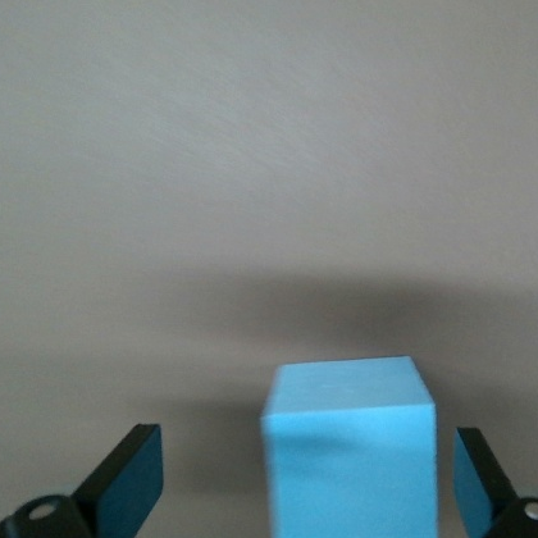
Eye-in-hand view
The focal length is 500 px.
On the wrist cam picture, the blue block @ 350,450 is away from where the fingers aim, vertically, by 0.4 cm down.
In this image, the blue block @ 350,450 sits on the gripper's right.
